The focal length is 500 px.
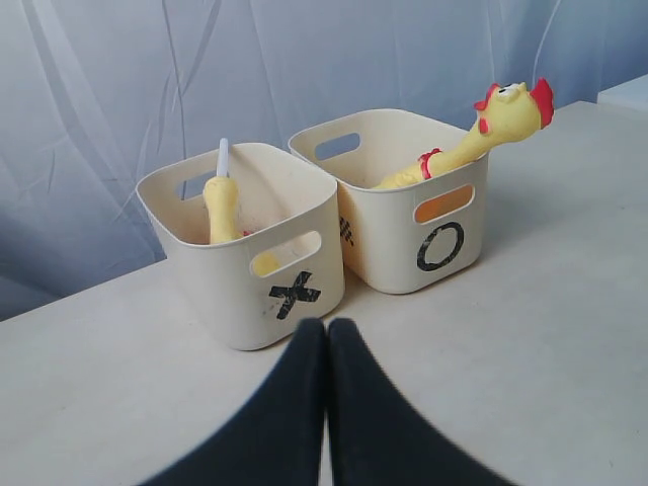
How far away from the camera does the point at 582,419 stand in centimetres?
41.2

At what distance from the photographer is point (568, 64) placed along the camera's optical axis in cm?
109.1

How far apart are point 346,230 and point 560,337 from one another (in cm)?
24.4

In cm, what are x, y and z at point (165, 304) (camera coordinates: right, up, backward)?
(-19.8, -10.6, -62.9)

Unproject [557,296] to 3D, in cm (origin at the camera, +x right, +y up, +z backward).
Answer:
(25.4, -8.3, -54.5)

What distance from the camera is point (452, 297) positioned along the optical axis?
1.856 ft

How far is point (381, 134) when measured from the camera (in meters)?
0.742

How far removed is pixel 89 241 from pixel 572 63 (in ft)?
3.404

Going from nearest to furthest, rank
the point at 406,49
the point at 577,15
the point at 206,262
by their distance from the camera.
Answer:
the point at 206,262, the point at 406,49, the point at 577,15

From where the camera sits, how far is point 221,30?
30.54 inches

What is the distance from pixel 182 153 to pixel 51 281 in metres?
0.315

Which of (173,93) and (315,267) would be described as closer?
(315,267)

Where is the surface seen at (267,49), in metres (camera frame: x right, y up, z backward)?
(-0.090, 0.280, -0.819)

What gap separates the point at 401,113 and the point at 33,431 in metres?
0.576

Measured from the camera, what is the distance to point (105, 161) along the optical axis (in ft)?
2.551

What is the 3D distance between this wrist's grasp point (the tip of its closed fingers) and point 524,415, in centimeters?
37.1

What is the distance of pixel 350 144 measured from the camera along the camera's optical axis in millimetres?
820

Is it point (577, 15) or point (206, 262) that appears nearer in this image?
point (206, 262)

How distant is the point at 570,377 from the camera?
45.0 cm

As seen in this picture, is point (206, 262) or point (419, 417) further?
point (206, 262)

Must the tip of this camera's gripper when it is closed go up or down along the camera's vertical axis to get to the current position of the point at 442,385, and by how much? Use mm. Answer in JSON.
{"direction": "down", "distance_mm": 120}

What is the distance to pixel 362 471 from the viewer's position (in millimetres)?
61

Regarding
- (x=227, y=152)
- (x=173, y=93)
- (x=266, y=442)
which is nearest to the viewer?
(x=266, y=442)

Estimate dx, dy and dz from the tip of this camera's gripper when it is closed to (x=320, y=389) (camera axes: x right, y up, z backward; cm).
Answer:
(-0.2, 0.2, 3.1)

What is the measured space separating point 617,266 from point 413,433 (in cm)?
59.8

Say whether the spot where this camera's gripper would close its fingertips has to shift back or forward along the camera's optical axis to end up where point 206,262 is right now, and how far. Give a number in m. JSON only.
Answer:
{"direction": "forward", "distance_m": 0.347}

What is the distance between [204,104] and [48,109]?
0.724 ft
